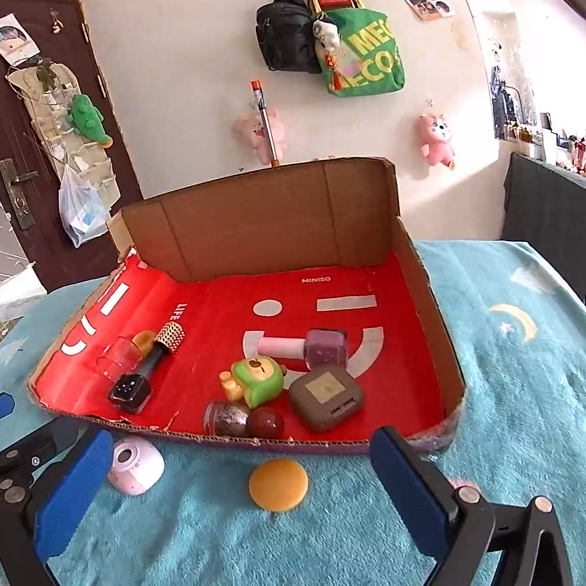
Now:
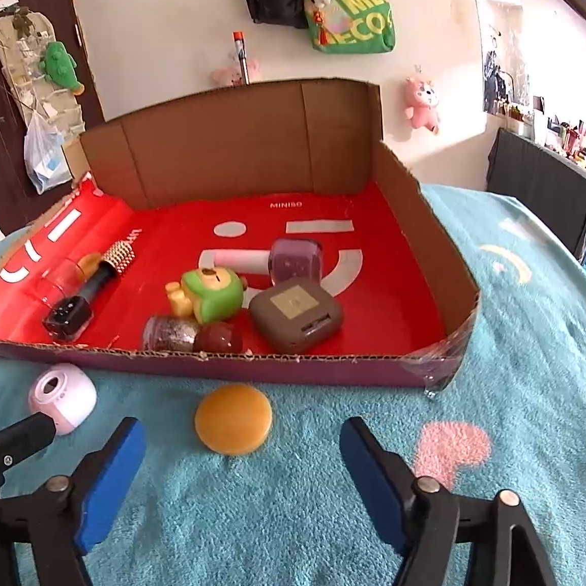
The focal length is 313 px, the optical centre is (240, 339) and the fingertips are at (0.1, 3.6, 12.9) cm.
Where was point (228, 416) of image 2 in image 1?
[273, 483]
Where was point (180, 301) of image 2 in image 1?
[233, 390]
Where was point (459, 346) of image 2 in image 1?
[450, 429]
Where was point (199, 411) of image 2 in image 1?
[251, 480]
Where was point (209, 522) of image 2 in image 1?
[259, 560]
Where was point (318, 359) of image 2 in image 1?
[342, 444]
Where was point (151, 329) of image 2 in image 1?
[210, 414]
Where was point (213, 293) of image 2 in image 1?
[259, 383]
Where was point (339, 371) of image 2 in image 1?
[359, 448]
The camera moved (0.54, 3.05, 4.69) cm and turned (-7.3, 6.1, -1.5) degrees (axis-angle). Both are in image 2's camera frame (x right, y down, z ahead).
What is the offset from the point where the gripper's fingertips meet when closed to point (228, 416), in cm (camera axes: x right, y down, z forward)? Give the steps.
Match in image 1: (273, 483)
Lens distortion: too large to triangulate
Depth ~ 14.4 cm
Right of the camera = (x - centre x) * depth / focal length = (228 - 240) * 14.4 / 313 = -0.6 cm
Down from the camera = (y - centre y) * depth / focal length = (416 - 339) * 14.4 / 313 = 3.5 cm
From the fingertips = (right, down, depth) - fingertips = (-0.6, 3.5, 14.4) - (0.1, 3.6, 12.9) = (-0.7, -0.1, 1.5) cm
Between the fingers? maybe
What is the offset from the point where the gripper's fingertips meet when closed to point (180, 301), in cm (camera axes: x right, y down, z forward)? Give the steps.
Match in image 1: (233, 390)
Lens distortion: small
Without the rotation = (233, 390) rotated by (7.3, -6.1, 1.5) degrees = (199, 349)
Disparity in y = 349 - 301 = 48 px
Pixels from centre = 349 - 339 = 10 px
Depth = (focal length * move down - pixels from centre * move ahead) / disparity = (313 * 3.05 - 10 * 4.69) / 48 = (954.65 - 46.9) / 48 = 907.75 / 48 = 18.9 cm
Right of the camera = (x - centre x) * depth / focal length = (180 - 240) * 18.9 / 313 = -3.6 cm
Down from the camera = (y - centre y) * depth / focal length = (301 - 339) * 18.9 / 313 = -2.3 cm
From the fingertips = (right, down, depth) - fingertips = (-3.6, -2.3, 18.9) - (0.1, 3.6, 12.9) = (-3.7, -5.9, 6.0) cm
Between the fingers? no
